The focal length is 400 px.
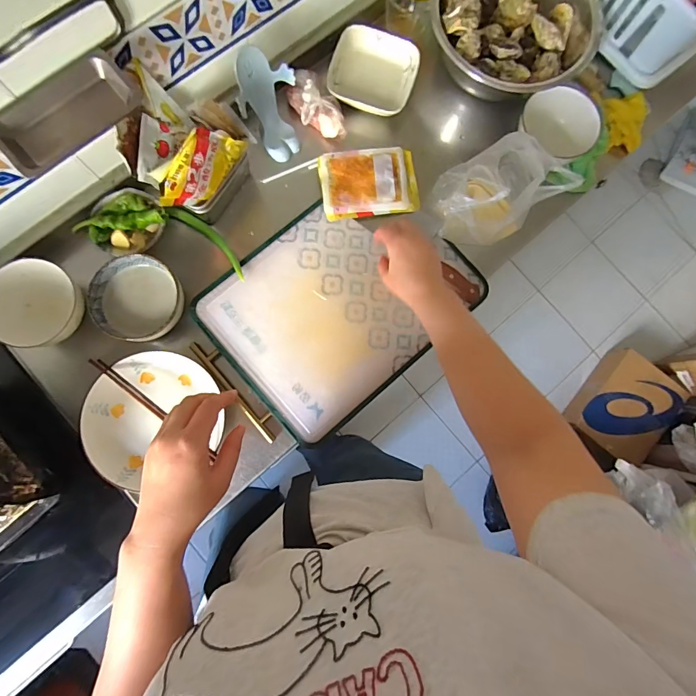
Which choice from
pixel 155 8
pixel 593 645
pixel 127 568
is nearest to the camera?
pixel 593 645

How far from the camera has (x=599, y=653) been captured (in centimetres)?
18.1

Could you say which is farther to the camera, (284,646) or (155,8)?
(155,8)

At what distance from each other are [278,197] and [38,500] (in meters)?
0.67

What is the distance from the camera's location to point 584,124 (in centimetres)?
64.2

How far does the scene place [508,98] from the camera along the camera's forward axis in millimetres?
722

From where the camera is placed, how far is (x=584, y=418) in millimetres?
1332

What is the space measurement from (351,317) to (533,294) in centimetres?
108.0

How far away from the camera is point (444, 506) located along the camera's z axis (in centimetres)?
46.9

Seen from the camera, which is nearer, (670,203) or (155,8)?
(155,8)

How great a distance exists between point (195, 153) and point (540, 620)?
56.0cm

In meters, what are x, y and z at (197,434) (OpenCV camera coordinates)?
(-0.132, 0.076, 0.349)

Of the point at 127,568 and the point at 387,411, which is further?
the point at 387,411

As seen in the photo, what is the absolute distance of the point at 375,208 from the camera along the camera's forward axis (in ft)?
2.10

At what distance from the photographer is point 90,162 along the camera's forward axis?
0.58 meters

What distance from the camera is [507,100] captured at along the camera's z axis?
72.6 cm

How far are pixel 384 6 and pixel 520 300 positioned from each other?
104.3 cm

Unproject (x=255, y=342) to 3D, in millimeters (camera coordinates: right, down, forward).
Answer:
(-144, -9, 620)

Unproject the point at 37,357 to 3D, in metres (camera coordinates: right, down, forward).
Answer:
(-0.479, 0.015, 0.612)

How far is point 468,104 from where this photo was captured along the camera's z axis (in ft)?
2.49

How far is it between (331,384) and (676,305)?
166.1 centimetres

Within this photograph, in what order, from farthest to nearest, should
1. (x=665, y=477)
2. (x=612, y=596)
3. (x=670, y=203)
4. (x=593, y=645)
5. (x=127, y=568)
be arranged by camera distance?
(x=670, y=203), (x=665, y=477), (x=127, y=568), (x=612, y=596), (x=593, y=645)

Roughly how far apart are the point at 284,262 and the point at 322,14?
40.9cm
